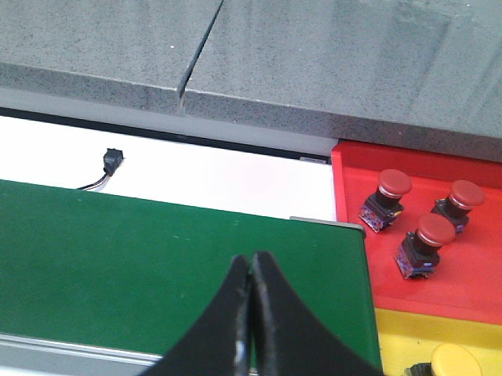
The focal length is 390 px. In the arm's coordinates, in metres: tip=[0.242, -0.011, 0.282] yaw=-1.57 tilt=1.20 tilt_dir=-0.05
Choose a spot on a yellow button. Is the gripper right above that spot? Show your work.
Yellow button: at (452, 360)
Going straight down, the gripper lands: below the picture
Error right in the picture ≈ 0.169 m
Error up in the picture ≈ 0.062 m
Picture right, in the arm's axes = (cos(yaw), sin(yaw)) = (cos(-1.57), sin(-1.57)) = (0.001, -1.000)
Picture up, in the arm's axes = (-sin(yaw), cos(yaw)) = (1.000, 0.001)
Move = error right * picture right + error up * picture up = 0.169 * (0.001, -1.000) + 0.062 * (1.000, 0.001) = (0.062, -0.169) m
Target = tip + move = (0.242, -0.011) + (0.062, -0.169) = (0.304, -0.180) m
Distance to move = sqrt(0.062^2 + (-0.169)^2) = 0.180 m
Lined up (within 0.02 m)? 0.180 >= 0.02, so no
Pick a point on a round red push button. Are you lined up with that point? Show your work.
Round red push button: at (467, 195)
Going straight down, the gripper lands: below the picture
Error right in the picture ≈ 0.257 m
Error up in the picture ≈ 0.242 m
Picture right, in the arm's axes = (cos(yaw), sin(yaw)) = (cos(-1.57), sin(-1.57)) = (0.001, -1.000)
Picture up, in the arm's axes = (-sin(yaw), cos(yaw)) = (1.000, 0.001)
Move = error right * picture right + error up * picture up = 0.257 * (0.001, -1.000) + 0.242 * (1.000, 0.001) = (0.242, -0.257) m
Target = tip + move = (0.242, -0.011) + (0.242, -0.257) = (0.484, -0.268) m
Distance to move = sqrt(0.242^2 + (-0.257)^2) = 0.353 m
Lined up (within 0.02 m)? 0.353 >= 0.02, so no
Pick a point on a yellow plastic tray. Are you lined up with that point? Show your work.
Yellow plastic tray: at (410, 336)
Going straight down, the gripper lands: below the picture
Error right in the picture ≈ 0.180 m
Error up in the picture ≈ 0.116 m
Picture right, in the arm's axes = (cos(yaw), sin(yaw)) = (cos(-1.57), sin(-1.57)) = (0.001, -1.000)
Picture up, in the arm's axes = (-sin(yaw), cos(yaw)) = (1.000, 0.001)
Move = error right * picture right + error up * picture up = 0.180 * (0.001, -1.000) + 0.116 * (1.000, 0.001) = (0.116, -0.180) m
Target = tip + move = (0.242, -0.011) + (0.116, -0.180) = (0.358, -0.191) m
Distance to move = sqrt(0.116^2 + (-0.180)^2) = 0.214 m
Lined up (within 0.02 m)? 0.214 >= 0.02, so no
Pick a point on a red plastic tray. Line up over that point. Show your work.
Red plastic tray: at (463, 290)
Going straight down, the gripper lands: below the picture
Error right in the picture ≈ 0.257 m
Error up in the picture ≈ 0.171 m
Picture right, in the arm's axes = (cos(yaw), sin(yaw)) = (cos(-1.57), sin(-1.57)) = (0.001, -1.000)
Picture up, in the arm's axes = (-sin(yaw), cos(yaw)) = (1.000, 0.001)
Move = error right * picture right + error up * picture up = 0.257 * (0.001, -1.000) + 0.171 * (1.000, 0.001) = (0.171, -0.257) m
Target = tip + move = (0.242, -0.011) + (0.171, -0.257) = (0.413, -0.268) m
Distance to move = sqrt(0.171^2 + (-0.257)^2) = 0.309 m
Lined up already (within 0.02 m)? 0.309 >= 0.02, so no
